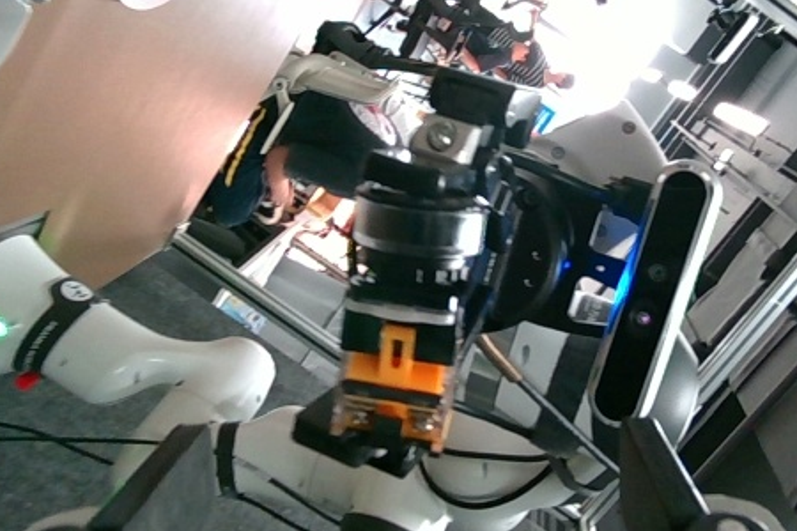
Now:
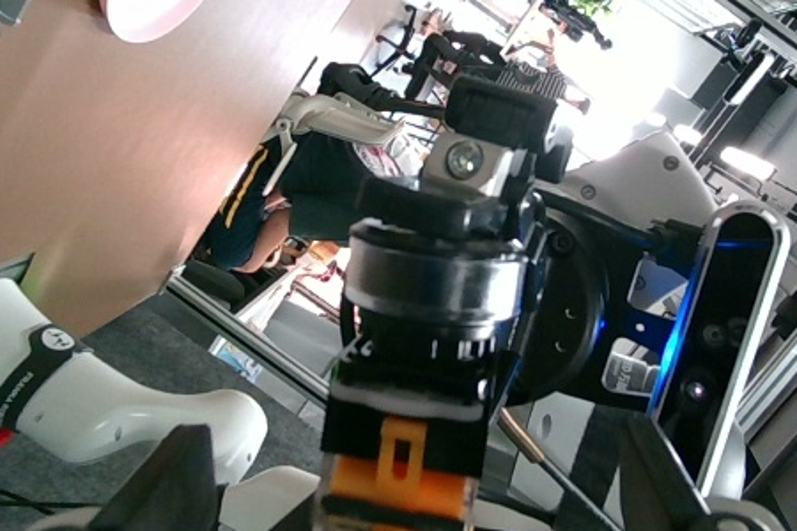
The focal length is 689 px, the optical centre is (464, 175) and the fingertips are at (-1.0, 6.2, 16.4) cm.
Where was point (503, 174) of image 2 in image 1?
[473, 146]
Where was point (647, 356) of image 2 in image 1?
[608, 293]
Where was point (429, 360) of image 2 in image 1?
[415, 283]
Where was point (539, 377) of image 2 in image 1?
[511, 308]
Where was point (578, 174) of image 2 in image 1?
[549, 138]
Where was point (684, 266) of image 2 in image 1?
[636, 216]
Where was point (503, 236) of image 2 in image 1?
[472, 193]
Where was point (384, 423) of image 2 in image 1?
[384, 328]
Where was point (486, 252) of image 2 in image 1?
[456, 206]
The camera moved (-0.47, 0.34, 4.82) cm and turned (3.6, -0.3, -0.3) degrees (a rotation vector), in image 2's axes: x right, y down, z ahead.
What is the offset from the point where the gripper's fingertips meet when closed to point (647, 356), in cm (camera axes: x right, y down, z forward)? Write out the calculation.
Same point in image 1: (608, 293)
Lens distortion: small
Without the rotation = (608, 293) rotated by (-3.6, 0.3, 0.3) degrees = (613, 339)
Shift in x = 613 − 647 = -34 px
Pixels from centre = 613 − 464 = 149 px
Depth = (focal length × move right − pixels from centre × move ahead) / shift = (689 × (-0.47) − 149 × 4.82) / (-34) = (-323.83 − 718.18) / (-34) = -1042.01 / (-34) = 30.6 cm
Right of the camera = (x − centre x) × depth / focal length = (647 − 464) × 30.6 / 689 = 8.1 cm
Down from the camera = (y − centre y) × depth / focal length = (356 − 175) × 30.6 / 689 = 8.0 cm
Offset = (right, down, depth) − fingertips = (8.1, 8.0, 30.6) − (-1.0, 6.2, 16.4) = (9.1, 1.8, 14.2) cm
Between the fingers? no
